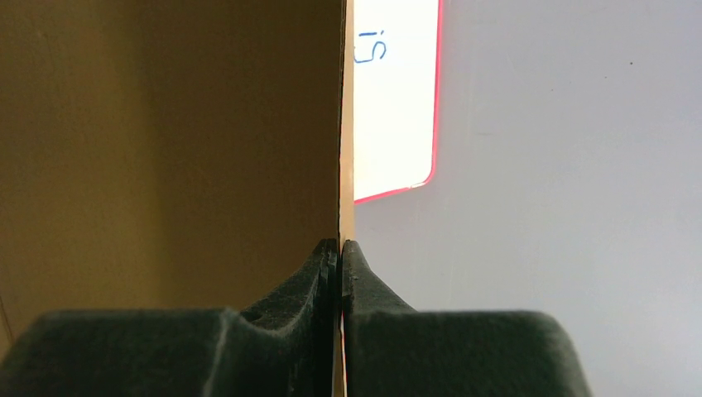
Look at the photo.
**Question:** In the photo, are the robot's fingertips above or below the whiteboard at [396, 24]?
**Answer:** Below

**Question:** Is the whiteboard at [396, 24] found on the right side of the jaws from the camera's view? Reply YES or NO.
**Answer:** YES

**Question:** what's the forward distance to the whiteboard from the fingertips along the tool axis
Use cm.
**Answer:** Approximately 35.3 cm

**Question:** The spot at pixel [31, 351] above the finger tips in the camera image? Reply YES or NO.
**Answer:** NO

